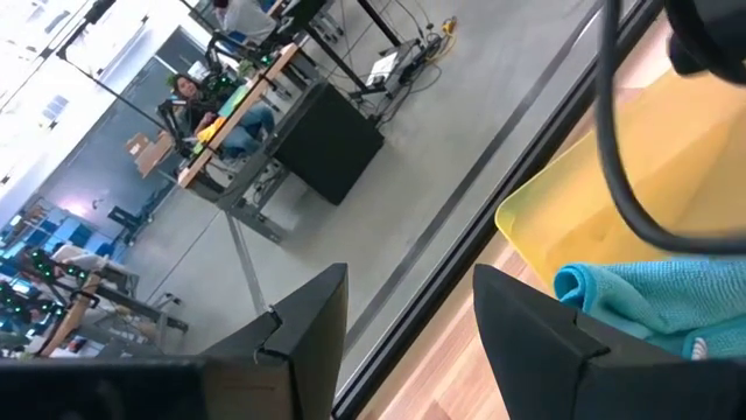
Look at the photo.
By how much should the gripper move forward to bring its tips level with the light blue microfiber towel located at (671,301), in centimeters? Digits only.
8.0
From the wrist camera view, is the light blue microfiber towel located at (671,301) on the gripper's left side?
Nope
